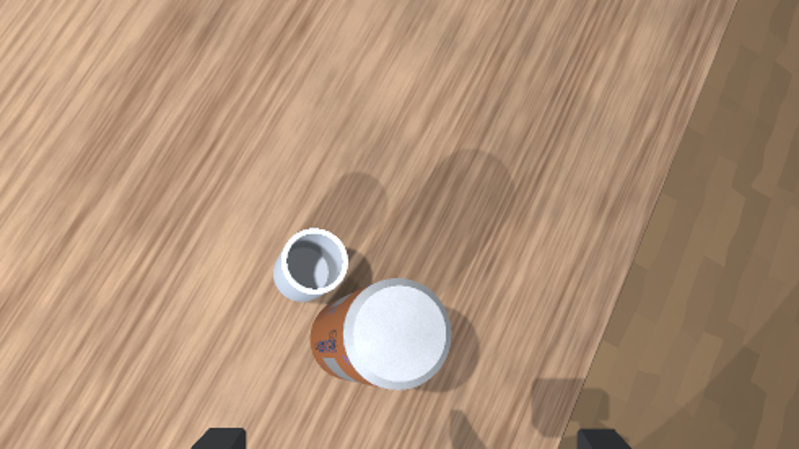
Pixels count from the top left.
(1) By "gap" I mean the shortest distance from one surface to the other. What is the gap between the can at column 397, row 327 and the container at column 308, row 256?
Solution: Roughly 0.7 centimetres.
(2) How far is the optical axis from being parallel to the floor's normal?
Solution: Roughly 17°.
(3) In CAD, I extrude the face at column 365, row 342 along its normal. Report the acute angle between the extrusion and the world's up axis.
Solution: Roughly 0°.
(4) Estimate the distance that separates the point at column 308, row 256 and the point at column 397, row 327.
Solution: Roughly 13.8 centimetres.
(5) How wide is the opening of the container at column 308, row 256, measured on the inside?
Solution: Roughly 3.2 centimetres.
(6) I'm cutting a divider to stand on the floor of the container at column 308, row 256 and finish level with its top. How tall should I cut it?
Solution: Roughly 5.5 centimetres.
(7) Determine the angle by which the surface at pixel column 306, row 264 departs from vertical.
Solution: Roughly 90°.
